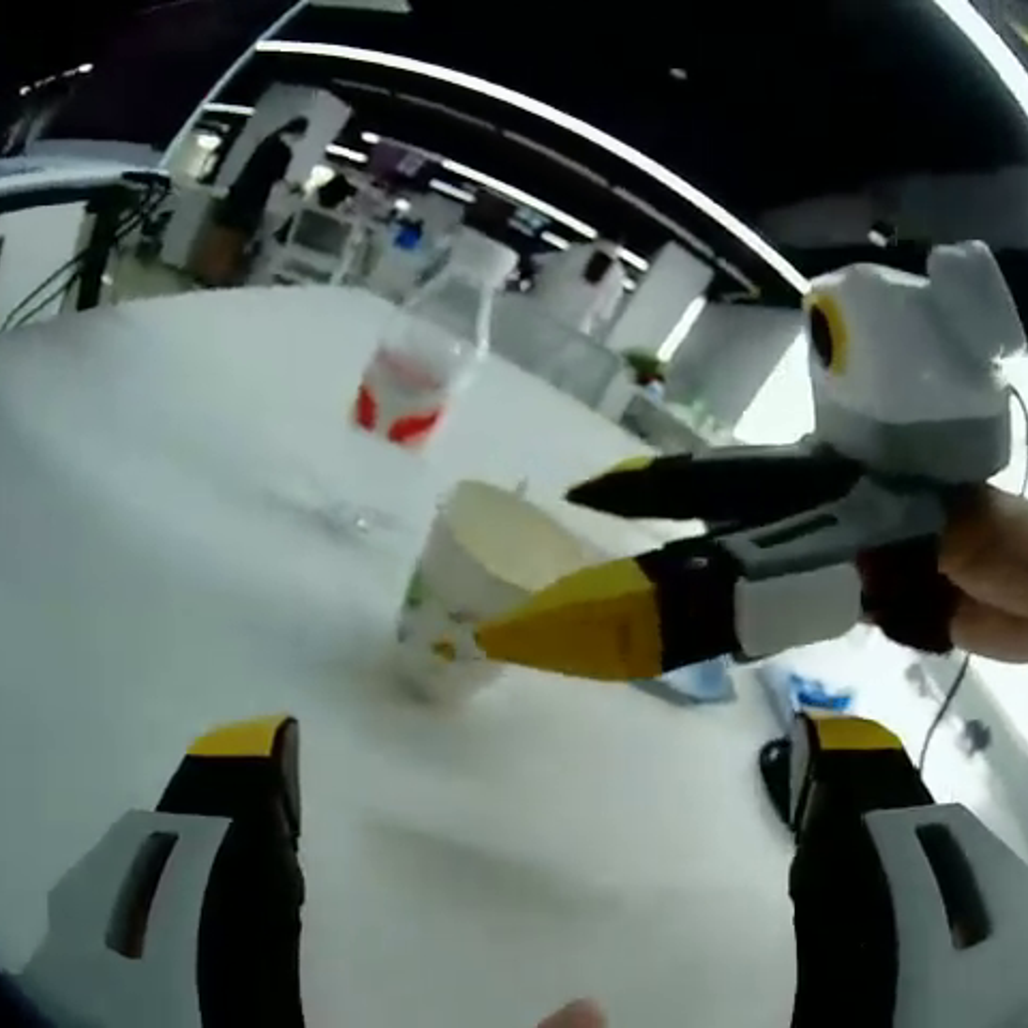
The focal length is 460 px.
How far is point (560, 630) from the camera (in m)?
0.112
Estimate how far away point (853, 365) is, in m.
0.105
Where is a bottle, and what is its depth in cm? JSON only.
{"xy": [431, 348], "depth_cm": 20.3}
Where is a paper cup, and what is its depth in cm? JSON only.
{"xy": [459, 568], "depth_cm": 15.5}
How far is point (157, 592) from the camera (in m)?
0.143
